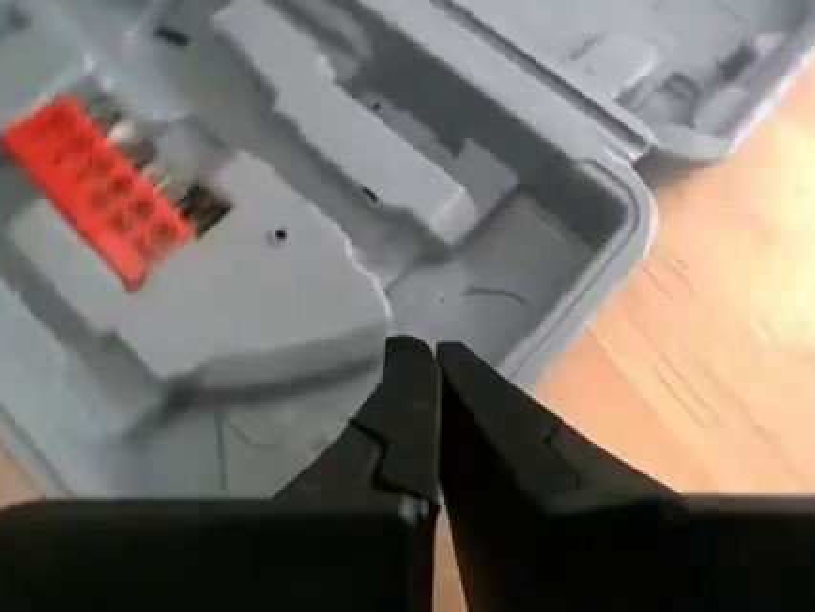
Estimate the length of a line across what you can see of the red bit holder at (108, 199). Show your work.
Actual size ≈ 1.7 cm
Edges: (65, 214), (127, 158)
Apparent size = √((127 - 65)² + (214 - 158)²) = 84 px
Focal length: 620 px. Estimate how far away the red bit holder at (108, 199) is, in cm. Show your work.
Depth = focal length × actual size / apparent size = 620 × 1.7 / 84 = 12.5 cm
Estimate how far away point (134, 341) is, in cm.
11.5
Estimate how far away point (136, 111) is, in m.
0.135
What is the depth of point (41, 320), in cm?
12.1
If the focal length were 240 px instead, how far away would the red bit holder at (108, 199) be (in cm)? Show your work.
Depth = focal length × actual size / apparent size = 240 × 1.7 / 84 = 4.9 cm
